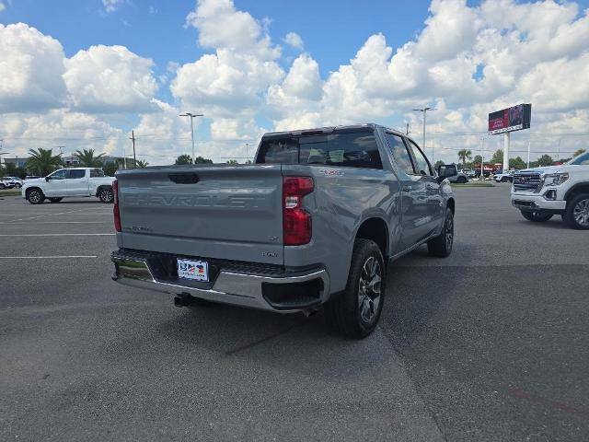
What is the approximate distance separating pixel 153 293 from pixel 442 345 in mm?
3333

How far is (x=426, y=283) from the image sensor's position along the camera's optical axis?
17.7ft

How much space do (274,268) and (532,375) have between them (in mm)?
1974

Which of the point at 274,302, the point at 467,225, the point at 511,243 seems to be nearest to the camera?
the point at 274,302

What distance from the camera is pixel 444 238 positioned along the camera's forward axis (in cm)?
681

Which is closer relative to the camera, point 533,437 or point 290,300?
point 533,437

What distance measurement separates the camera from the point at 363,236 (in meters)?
4.04

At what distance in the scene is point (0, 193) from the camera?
37.3m

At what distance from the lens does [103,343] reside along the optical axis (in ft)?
11.9

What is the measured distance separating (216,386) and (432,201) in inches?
160

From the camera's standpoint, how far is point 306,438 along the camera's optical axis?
7.70ft

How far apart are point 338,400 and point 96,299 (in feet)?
11.1

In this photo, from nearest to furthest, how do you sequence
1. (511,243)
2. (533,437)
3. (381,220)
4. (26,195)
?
(533,437)
(381,220)
(511,243)
(26,195)

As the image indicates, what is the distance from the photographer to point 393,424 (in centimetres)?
246

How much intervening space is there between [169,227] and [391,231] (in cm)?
215

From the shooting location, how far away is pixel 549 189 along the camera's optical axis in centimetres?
955

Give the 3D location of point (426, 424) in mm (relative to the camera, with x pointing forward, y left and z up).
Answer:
(2451, -767, -1184)

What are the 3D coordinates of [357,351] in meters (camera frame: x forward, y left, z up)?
(3.43, -0.51, -1.06)

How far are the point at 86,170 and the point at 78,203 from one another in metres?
2.21

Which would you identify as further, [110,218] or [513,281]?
[110,218]

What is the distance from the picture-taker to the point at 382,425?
2449 mm

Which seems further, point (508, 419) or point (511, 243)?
point (511, 243)

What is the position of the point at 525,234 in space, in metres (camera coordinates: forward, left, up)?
(9.07, -4.97, -0.29)
